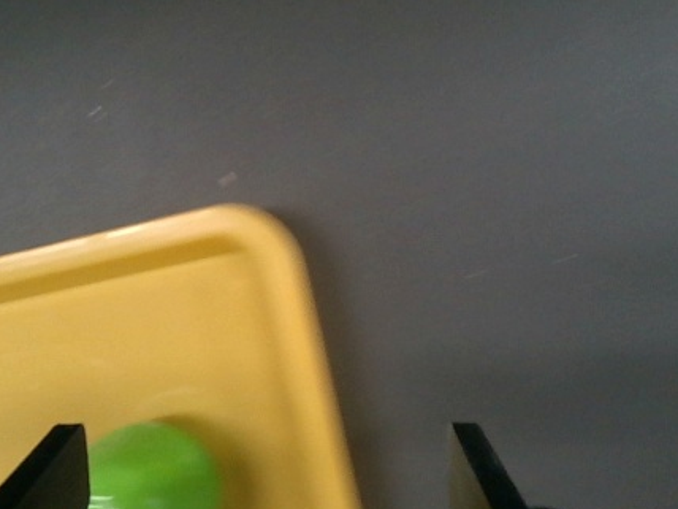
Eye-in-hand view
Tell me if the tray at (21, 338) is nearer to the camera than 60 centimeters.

yes

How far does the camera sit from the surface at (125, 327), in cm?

The surface at (125, 327) sits about 32.1 centimeters away.

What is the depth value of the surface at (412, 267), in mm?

About 310 millimeters.

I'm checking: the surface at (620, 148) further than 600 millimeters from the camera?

no

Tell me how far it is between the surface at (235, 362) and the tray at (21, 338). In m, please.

Best guess: 0.121 meters.

